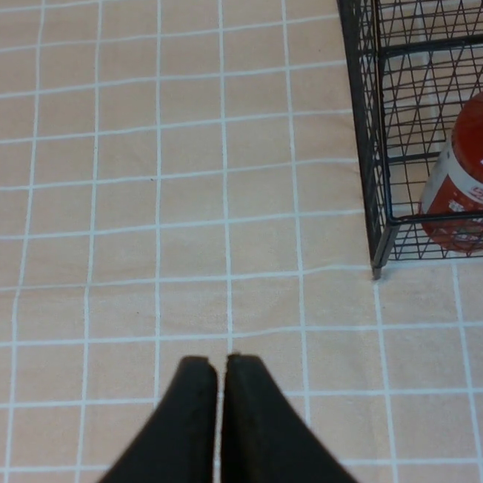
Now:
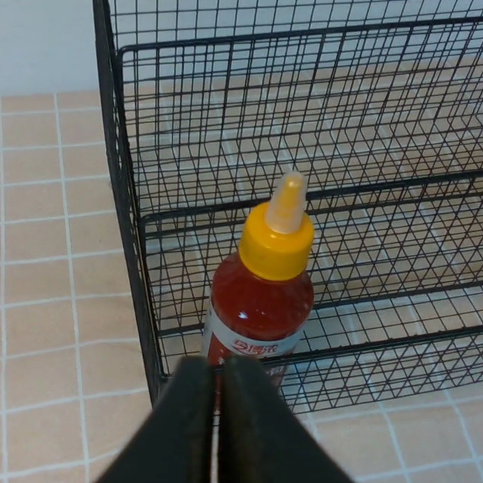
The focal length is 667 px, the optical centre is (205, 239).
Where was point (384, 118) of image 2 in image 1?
out of view
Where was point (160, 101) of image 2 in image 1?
out of view
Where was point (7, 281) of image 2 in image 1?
[226, 94]
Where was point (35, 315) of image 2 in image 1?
[254, 130]
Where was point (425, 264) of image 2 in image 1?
out of view
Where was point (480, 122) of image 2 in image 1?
out of view
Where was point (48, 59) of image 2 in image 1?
out of view
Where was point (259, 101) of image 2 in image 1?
out of view
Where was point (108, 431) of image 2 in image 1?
[322, 248]
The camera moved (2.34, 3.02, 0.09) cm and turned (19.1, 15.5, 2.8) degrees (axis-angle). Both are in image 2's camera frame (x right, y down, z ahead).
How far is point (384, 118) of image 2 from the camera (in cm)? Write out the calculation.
Match in image 1: out of view, so can't triangulate
Depth by eye ≈ 61.8 cm
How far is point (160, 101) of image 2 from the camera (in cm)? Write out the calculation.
Match in image 1: out of view, so can't triangulate
Depth by eye ≈ 61.3 cm
